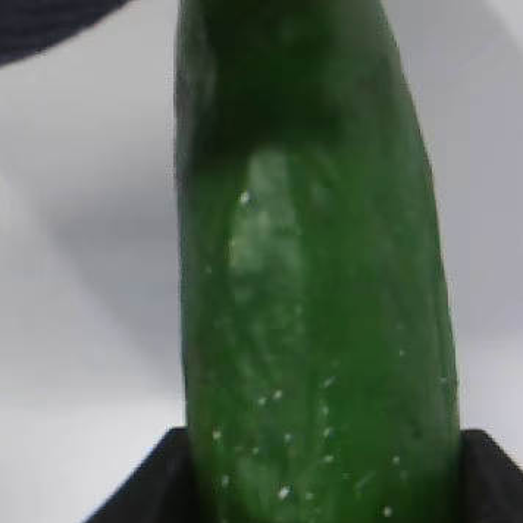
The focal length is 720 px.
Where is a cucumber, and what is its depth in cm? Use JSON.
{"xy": [318, 337], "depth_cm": 10.1}
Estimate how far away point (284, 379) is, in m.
0.102
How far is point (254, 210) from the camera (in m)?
0.104
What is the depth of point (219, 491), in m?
0.105
